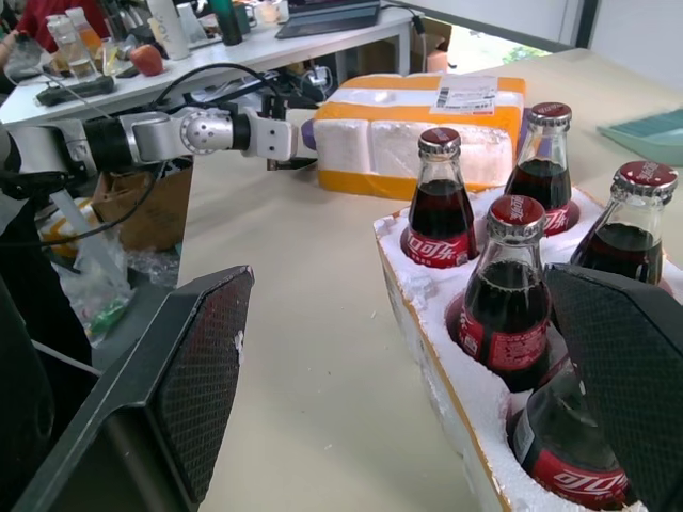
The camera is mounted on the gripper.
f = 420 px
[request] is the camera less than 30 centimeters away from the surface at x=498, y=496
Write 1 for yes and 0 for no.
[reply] 1
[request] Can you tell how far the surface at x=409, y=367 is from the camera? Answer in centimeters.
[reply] Looks like 34.8 centimeters.
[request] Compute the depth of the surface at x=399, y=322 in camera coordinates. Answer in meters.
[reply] Roughly 0.361 meters.
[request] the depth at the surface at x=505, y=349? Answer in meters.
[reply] The camera is 0.239 meters from the surface at x=505, y=349.
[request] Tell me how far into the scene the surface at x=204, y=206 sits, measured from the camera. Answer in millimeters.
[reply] Maybe 592 millimeters.
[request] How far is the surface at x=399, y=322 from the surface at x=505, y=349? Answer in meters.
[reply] 0.129 meters
